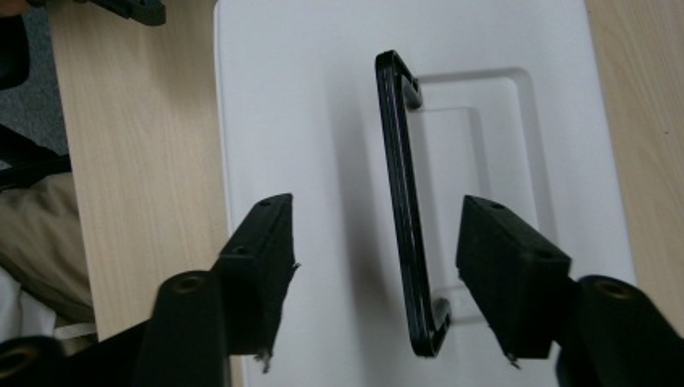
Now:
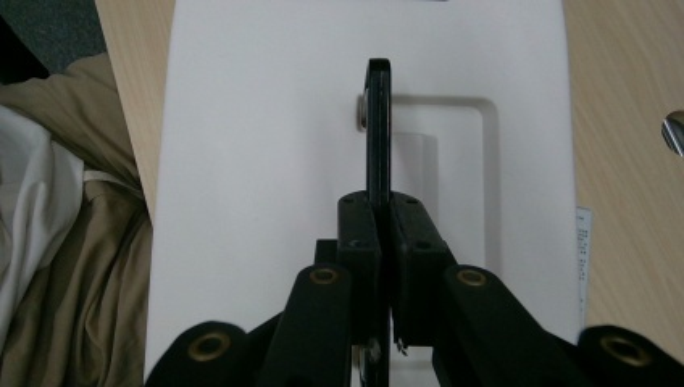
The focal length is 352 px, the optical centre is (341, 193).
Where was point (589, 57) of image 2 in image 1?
[648, 287]
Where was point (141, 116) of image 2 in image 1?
[115, 319]
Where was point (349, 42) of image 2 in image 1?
out of view
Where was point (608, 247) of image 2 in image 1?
out of view
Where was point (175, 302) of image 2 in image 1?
out of view
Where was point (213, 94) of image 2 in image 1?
out of view
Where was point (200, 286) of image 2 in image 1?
out of view
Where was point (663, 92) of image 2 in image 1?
out of view
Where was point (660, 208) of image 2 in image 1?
out of view
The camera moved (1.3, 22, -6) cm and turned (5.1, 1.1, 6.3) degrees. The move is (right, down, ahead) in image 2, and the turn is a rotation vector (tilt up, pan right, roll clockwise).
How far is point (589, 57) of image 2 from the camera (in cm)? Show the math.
Match in image 1: (648, 287)
Lens distortion: small
Corrected for the turn = (648, 287) rotated by (-5.1, -1.1, -6.3) degrees = (654, 285)
Shift in y = 285 - 57 = 228 px
Pixels from centre = 285 - 193 = 92 px
Depth = (focal length * move down - pixels from centre * move ahead) / shift = (352 * 22 - 92 * (-6)) / 228 = (7744 - (-552)) / 228 = 8296 / 228 = 36.4 cm
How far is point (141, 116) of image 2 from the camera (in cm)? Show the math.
Match in image 1: (115, 319)
Lens distortion: small
Corrected for the turn = (115, 319) rotated by (-5.1, -1.1, -6.3) degrees = (114, 384)
Shift in y = 384 - 116 = 268 px
Pixels from centre = 384 - 193 = 191 px
Depth = (focal length * move down - pixels from centre * move ahead) / shift = (352 * 22 - 191 * (-6)) / 268 = (7744 - (-1146)) / 268 = 8890 / 268 = 33.2 cm
